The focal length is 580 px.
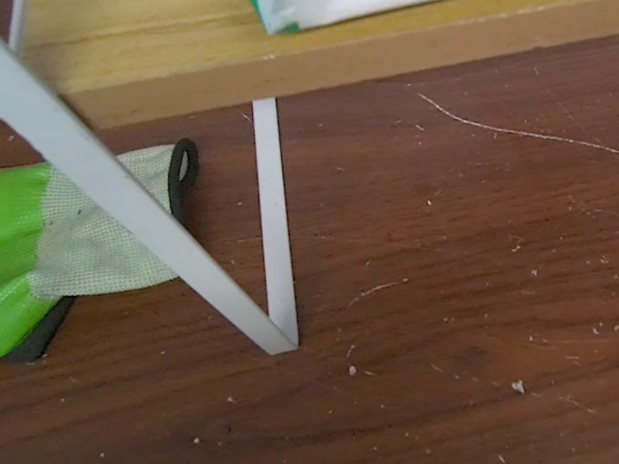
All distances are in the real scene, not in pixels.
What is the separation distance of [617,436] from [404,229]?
12.7cm

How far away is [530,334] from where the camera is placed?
24.0 cm

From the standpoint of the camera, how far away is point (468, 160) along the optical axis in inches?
11.01

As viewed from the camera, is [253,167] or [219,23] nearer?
[219,23]

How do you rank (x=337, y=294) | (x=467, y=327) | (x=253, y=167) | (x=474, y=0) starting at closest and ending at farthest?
(x=474, y=0) → (x=467, y=327) → (x=337, y=294) → (x=253, y=167)

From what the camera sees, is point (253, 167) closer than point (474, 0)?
No

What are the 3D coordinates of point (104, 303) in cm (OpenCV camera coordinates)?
(-8.8, 3.1, 29.6)

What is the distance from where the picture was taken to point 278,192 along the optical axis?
29.4 centimetres

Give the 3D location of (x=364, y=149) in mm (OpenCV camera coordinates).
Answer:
(30, -39, 296)

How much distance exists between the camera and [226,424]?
259mm

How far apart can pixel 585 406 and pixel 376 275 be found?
0.351ft

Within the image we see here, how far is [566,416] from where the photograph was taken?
0.735 feet

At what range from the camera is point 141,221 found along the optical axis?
162 millimetres

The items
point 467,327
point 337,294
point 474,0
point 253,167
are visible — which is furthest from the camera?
point 253,167

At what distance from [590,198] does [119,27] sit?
21.5cm

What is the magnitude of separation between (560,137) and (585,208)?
0.127 ft

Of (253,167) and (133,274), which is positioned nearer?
(133,274)

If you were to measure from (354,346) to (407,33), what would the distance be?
0.167m

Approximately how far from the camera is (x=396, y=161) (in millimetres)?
289

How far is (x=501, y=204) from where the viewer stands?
0.267 meters

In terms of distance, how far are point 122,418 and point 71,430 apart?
0.068 ft

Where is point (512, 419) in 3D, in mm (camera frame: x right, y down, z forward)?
(85, 74, 229)

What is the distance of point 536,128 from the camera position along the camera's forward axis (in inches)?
10.96
